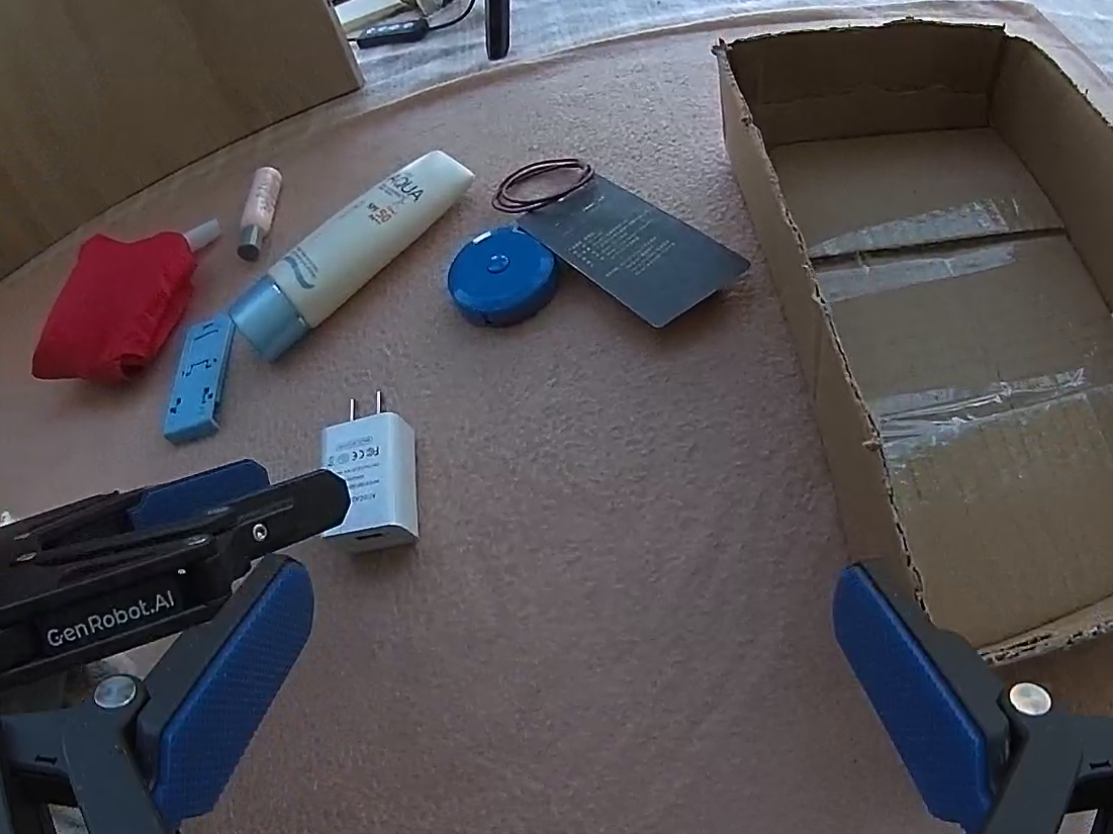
Rotating the picture 90 degrees counterclockwise, which would sit farther left, the white charger or the blue round lid?
=> the blue round lid
To centre the white charger by trimming the frame, which side should I trim, left or right?
=> right
To crop the white charger out of the photo while keeping the blue round lid, which edge should you trim from: bottom or top?
=> bottom
